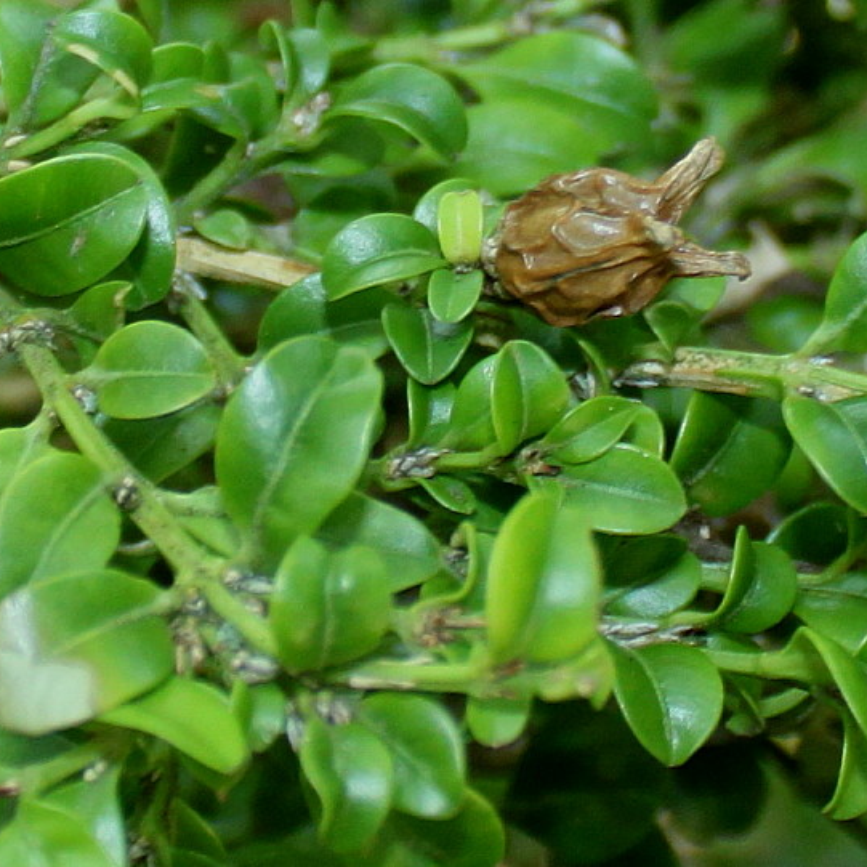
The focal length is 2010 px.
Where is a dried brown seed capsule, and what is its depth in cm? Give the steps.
Location: (606, 241)
Endpoints: (497, 273), (718, 167)
Span in pixels = √((718 - 497)² + (273 - 167)²) = 245 px
Actual span ≈ 1.3 cm
Depth = focal length · actual span / span in pixels = 2010 · 1.3 / 245 = 10.7 cm
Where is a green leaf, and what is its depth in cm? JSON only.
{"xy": [297, 438], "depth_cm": 9.6}
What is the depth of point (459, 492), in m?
0.108
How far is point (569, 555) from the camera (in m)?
0.089
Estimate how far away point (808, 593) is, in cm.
11.4
